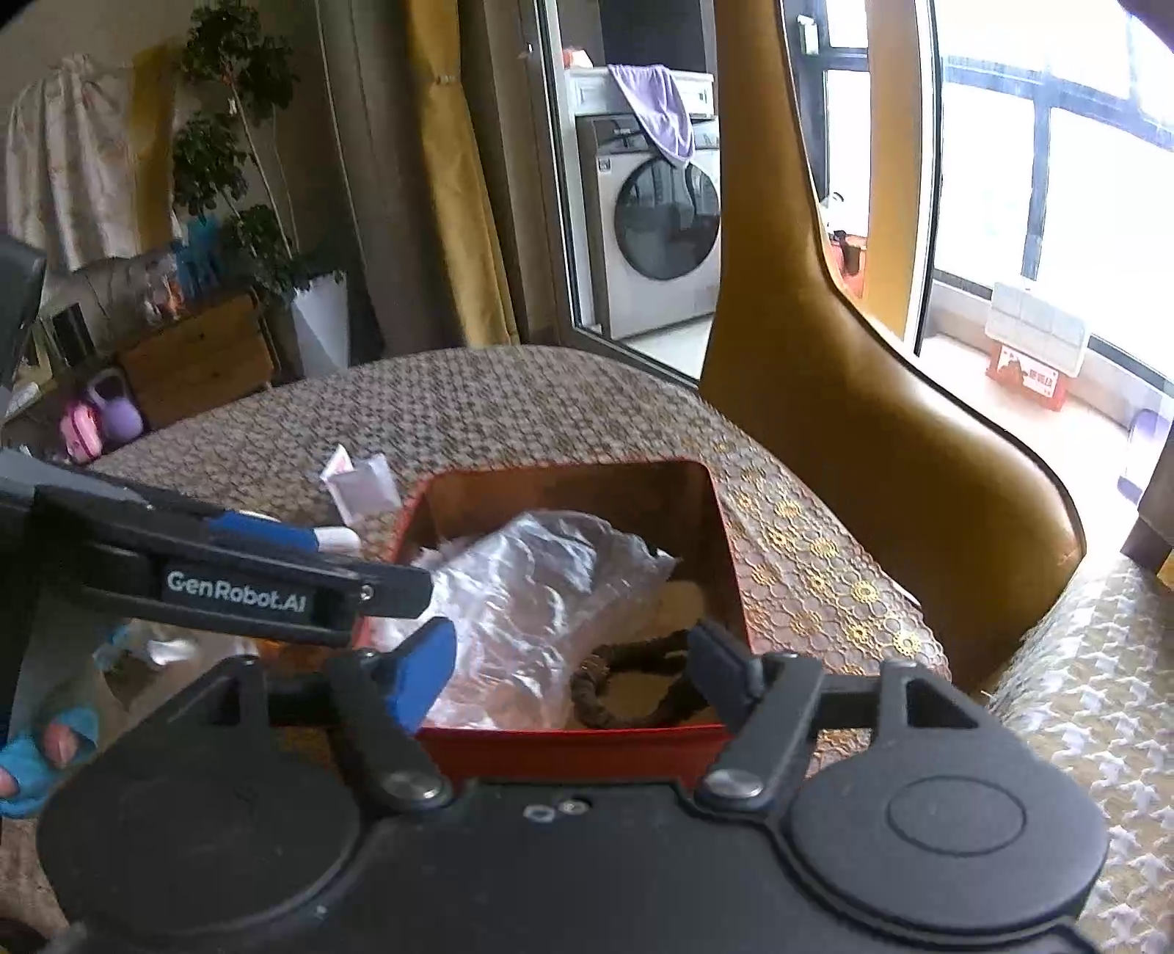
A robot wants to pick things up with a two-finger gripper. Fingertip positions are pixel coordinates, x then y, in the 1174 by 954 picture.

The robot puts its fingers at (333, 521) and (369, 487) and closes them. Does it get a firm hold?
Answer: Yes

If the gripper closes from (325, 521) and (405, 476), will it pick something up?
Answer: Yes

